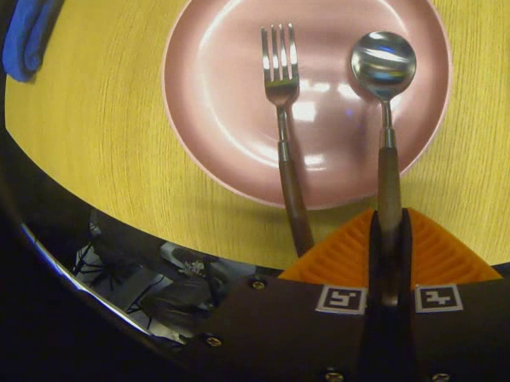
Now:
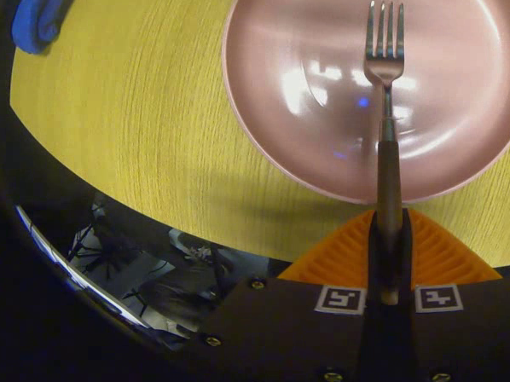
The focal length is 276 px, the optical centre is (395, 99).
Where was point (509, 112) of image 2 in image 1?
[427, 120]
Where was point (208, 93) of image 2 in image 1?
[161, 114]
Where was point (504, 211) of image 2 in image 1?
[443, 217]
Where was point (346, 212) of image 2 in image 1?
[282, 218]
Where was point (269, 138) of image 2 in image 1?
[206, 152]
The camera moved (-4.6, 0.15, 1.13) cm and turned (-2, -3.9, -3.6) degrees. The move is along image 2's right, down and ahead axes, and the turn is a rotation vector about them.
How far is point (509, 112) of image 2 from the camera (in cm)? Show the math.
Match in image 1: (427, 120)
Lens distortion: too large to triangulate
Depth by eye ≈ 18.5 cm
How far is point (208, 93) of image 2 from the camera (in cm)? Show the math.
Match in image 1: (161, 114)
Lens distortion: too large to triangulate
Depth by eye ≈ 16.2 cm
